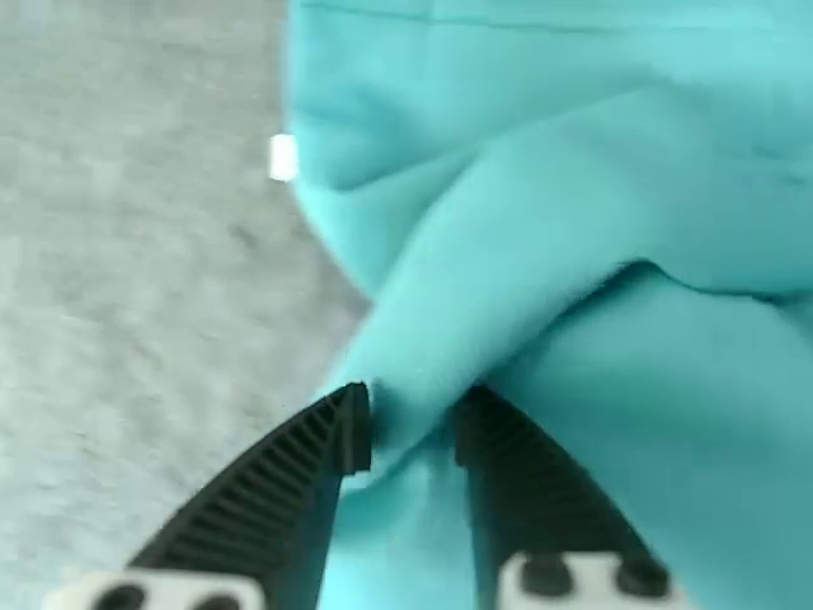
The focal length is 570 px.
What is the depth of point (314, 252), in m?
0.185
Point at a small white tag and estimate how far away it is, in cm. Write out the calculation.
Location: (283, 158)
Opposite edges: (283, 134), (283, 182)
Size in the image = 182 - 134 = 48 px
Actual size ≈ 1.5 cm
Depth = focal length · actual size / size in the image = 570 · 1.5 / 48 = 17.8 cm
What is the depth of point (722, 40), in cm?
13.7
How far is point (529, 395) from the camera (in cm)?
14.6
